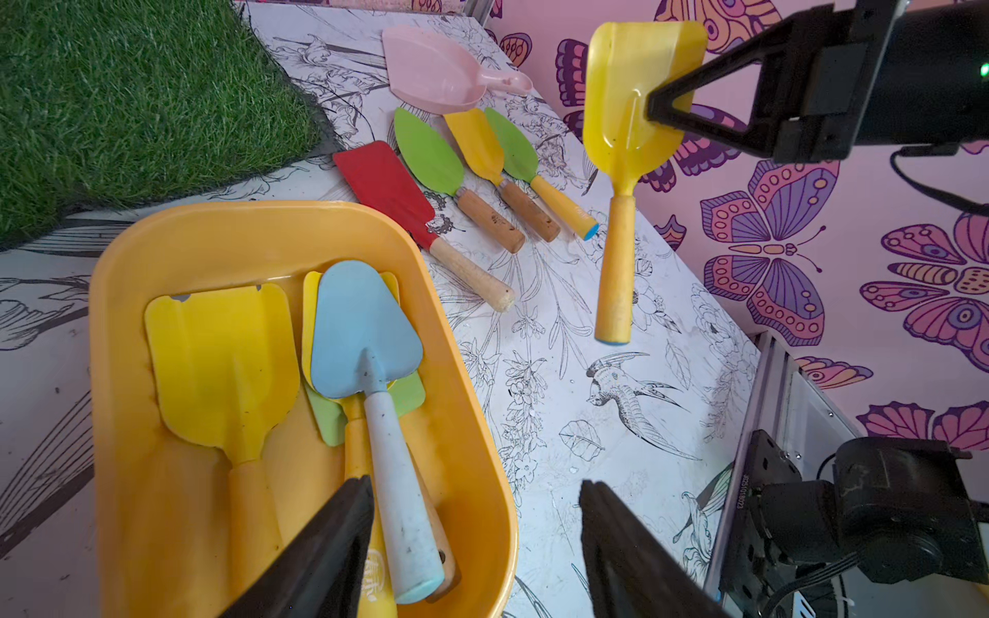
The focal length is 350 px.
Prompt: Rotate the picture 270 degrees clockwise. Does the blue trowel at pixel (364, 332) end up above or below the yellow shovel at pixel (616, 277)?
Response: below

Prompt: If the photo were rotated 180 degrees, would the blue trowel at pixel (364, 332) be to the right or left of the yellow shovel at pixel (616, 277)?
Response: right

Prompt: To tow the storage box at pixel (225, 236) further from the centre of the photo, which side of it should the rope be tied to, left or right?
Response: left

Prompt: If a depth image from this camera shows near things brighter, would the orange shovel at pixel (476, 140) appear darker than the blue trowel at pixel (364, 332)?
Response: yes

